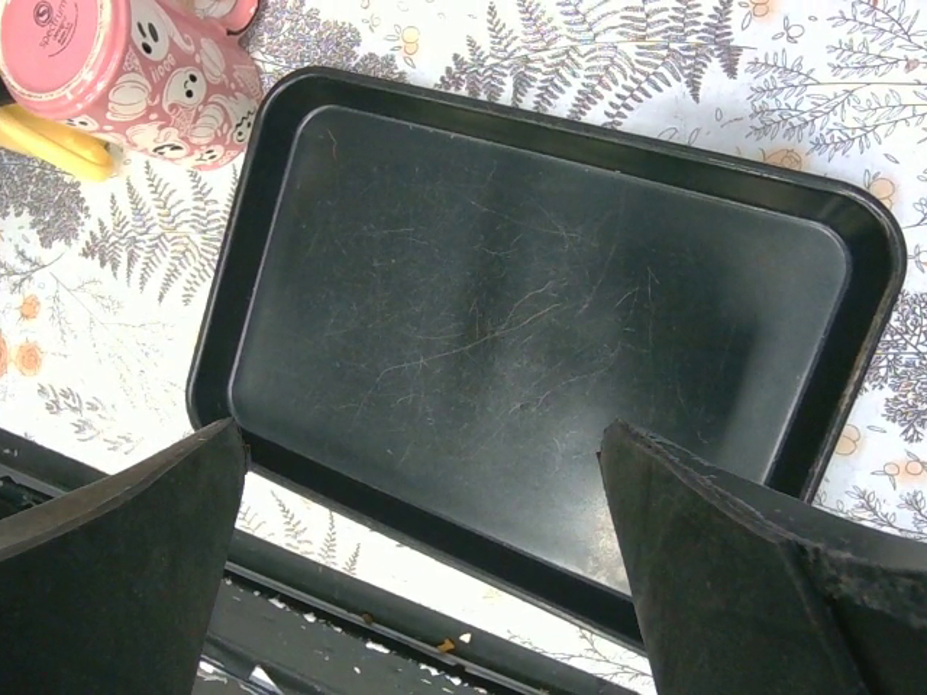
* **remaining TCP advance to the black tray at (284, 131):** 26.7 cm.
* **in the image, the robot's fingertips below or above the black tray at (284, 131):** Below.
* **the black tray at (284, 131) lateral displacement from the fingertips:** 8.5 cm to the left.
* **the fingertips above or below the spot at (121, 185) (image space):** Below.
